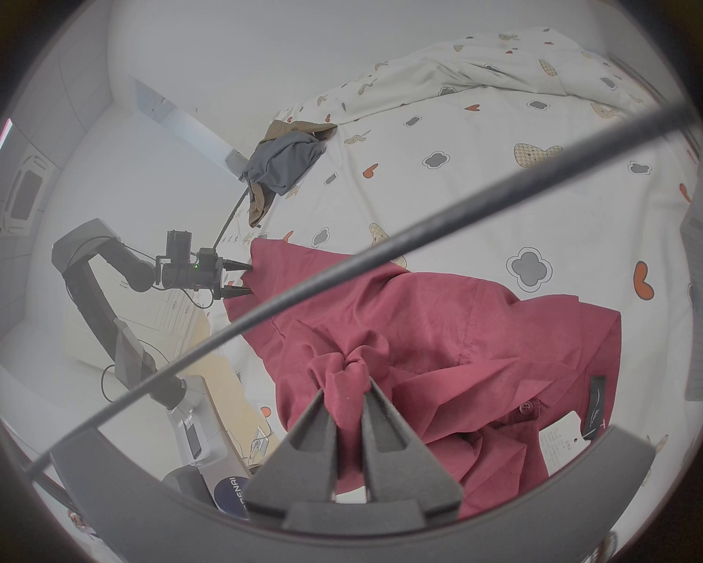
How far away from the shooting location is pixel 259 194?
0.628m

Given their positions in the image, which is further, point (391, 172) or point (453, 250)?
point (391, 172)

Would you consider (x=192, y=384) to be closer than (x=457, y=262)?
No

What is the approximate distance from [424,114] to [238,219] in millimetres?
943

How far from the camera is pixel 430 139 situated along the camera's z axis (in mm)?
299

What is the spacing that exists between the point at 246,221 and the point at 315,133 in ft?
1.567

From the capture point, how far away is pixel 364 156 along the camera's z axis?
0.404 m

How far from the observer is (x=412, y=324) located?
0.171 meters

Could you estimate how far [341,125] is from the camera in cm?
60.7

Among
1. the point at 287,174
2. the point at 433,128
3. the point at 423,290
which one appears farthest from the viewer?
the point at 287,174

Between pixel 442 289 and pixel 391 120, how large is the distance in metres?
0.513

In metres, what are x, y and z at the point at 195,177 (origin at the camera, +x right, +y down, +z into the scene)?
(-2.286, -1.541, 2.089)

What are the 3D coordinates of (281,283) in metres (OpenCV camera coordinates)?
(-0.133, 0.002, 0.353)

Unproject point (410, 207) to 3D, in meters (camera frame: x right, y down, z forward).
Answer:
(0.089, -0.110, 0.265)

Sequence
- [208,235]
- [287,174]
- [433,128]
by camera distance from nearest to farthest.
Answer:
1. [433,128]
2. [287,174]
3. [208,235]

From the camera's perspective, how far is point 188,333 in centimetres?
202.2

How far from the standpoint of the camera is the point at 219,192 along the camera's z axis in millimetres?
2401

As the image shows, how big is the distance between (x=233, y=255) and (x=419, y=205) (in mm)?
712

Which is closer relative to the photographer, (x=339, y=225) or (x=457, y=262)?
(x=457, y=262)

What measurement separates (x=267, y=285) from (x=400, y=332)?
1.034ft

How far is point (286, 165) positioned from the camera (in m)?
0.540

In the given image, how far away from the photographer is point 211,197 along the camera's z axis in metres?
2.335

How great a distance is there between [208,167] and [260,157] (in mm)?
2764
